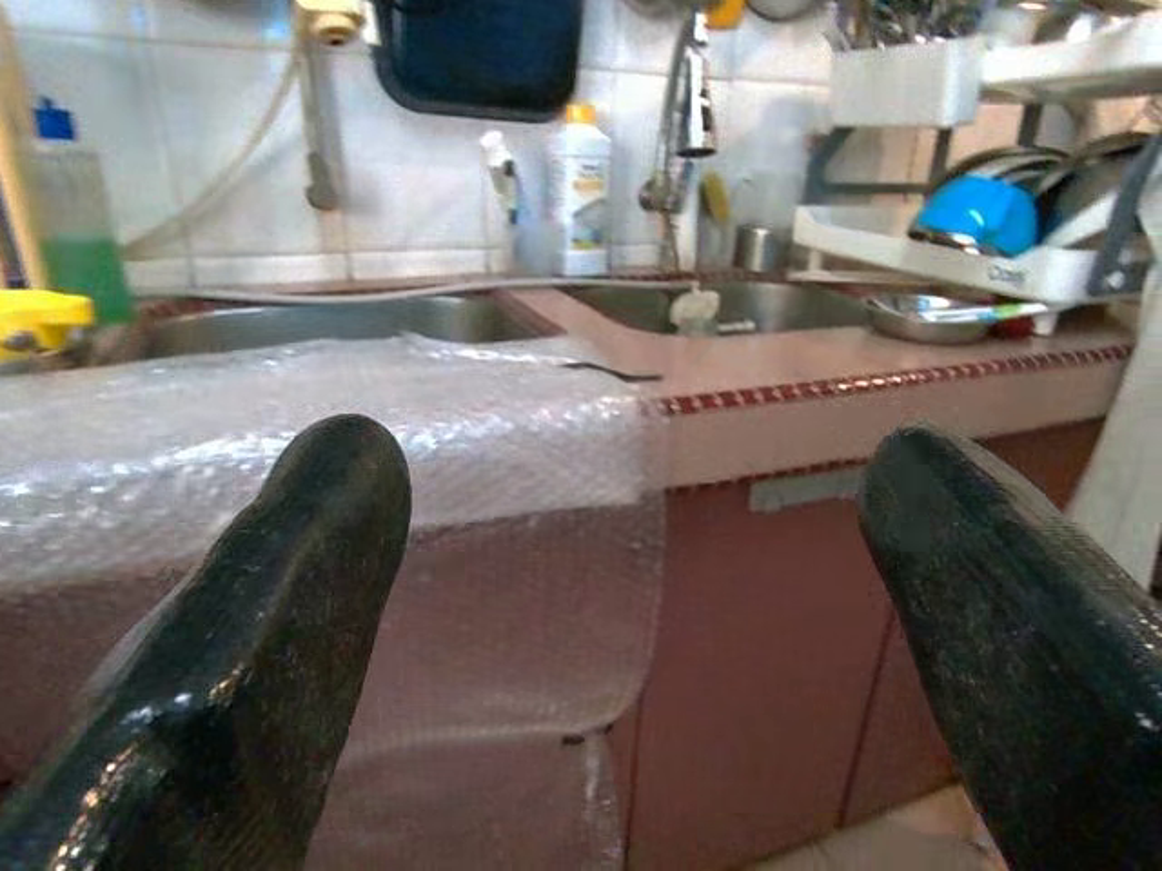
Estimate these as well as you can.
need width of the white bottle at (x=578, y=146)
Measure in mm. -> It measures about 79 mm.
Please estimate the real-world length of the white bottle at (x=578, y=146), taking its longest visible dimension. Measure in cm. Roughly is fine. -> It's 22 cm long.
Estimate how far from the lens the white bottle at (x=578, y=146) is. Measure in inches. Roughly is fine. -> Roughly 38 in from the viewpoint.
